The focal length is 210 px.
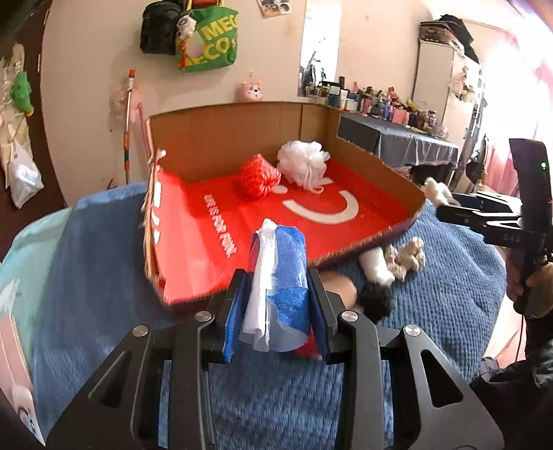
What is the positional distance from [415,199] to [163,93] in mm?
1268

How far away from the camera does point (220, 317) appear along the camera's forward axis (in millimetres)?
74

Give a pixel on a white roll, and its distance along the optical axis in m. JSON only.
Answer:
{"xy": [376, 264], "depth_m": 0.224}

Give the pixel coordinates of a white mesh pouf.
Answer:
(304, 165)

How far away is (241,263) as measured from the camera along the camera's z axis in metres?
0.230

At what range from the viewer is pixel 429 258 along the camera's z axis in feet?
0.839

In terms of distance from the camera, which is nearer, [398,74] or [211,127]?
[211,127]

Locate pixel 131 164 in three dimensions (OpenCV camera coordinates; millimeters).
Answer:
(-880, -348, 1067)

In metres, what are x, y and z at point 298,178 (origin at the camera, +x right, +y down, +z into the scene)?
(0.042, -0.074, 0.362)

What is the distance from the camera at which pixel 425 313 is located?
7.25 inches

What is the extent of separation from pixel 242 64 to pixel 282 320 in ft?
4.444

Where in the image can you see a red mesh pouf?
[260,175]

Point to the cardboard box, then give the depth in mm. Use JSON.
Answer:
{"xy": [225, 139], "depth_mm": 350}

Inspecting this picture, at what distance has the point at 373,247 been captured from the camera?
0.251 meters

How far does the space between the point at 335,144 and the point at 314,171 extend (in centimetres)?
10.7

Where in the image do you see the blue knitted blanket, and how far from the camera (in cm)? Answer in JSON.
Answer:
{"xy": [104, 277], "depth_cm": 18.7}

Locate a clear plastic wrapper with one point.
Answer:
(281, 277)

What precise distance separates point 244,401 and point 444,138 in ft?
6.439

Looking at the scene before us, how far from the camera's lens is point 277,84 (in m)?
1.166

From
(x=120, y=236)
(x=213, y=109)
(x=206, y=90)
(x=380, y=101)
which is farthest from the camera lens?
(x=380, y=101)

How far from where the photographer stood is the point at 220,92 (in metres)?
1.072

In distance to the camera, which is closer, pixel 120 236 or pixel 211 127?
pixel 120 236

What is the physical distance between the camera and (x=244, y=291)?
100mm
